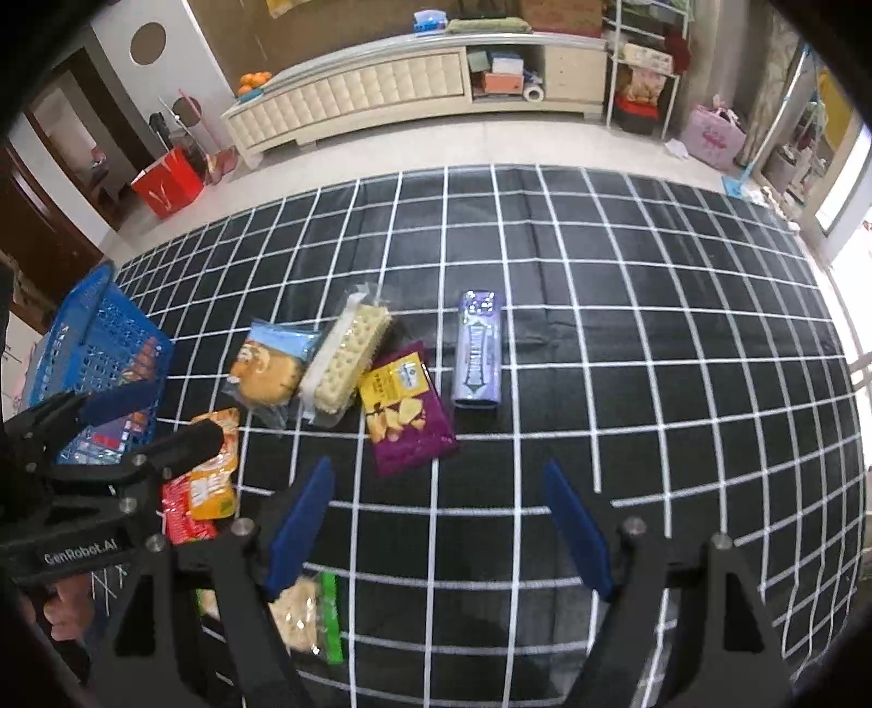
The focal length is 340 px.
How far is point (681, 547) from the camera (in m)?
0.06
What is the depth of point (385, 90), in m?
1.02
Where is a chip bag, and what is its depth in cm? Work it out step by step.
Position in the image: (407, 421)
Opposite edges: (366, 421), (438, 396)
Size in the image = √((438 - 366)² + (421 - 396)²) = 76 px
Real size ≈ 5.0 cm
Depth = focal length · real size / size in the image = 340 · 5.0 / 76 = 22.4 cm
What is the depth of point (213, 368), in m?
0.27
